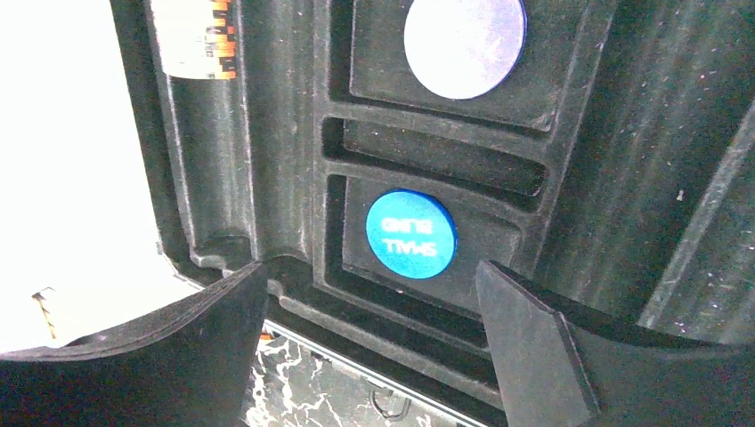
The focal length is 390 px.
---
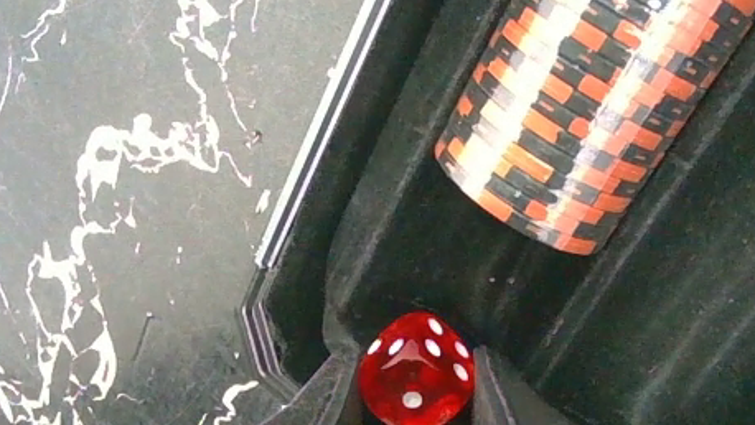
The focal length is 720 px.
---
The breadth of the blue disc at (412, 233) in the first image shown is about 5 centimetres.
